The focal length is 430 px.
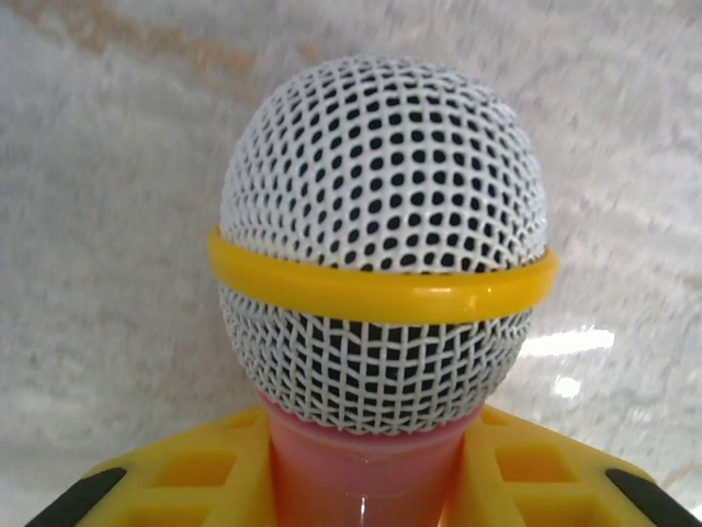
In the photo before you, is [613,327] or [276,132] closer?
[276,132]

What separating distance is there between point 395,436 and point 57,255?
0.080 metres

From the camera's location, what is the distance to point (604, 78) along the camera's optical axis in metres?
0.093

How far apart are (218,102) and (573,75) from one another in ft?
0.247

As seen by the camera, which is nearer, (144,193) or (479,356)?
(479,356)

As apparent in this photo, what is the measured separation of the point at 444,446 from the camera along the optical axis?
2.51 inches

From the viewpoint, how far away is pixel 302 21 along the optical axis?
8.6 centimetres

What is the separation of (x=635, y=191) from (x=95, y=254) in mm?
121

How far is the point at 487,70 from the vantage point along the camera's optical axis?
0.090 m

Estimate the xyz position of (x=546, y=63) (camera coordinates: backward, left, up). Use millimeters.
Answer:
(-91, -41, 43)

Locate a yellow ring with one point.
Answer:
(381, 294)

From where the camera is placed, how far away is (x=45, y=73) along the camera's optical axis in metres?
0.084

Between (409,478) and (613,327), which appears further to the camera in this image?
(613,327)

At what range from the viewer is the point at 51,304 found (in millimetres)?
93

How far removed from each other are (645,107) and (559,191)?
2.6 cm

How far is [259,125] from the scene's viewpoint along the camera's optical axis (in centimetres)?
5.8

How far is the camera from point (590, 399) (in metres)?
0.107

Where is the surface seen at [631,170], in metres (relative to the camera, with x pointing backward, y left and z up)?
(-0.097, -0.063, 0.021)
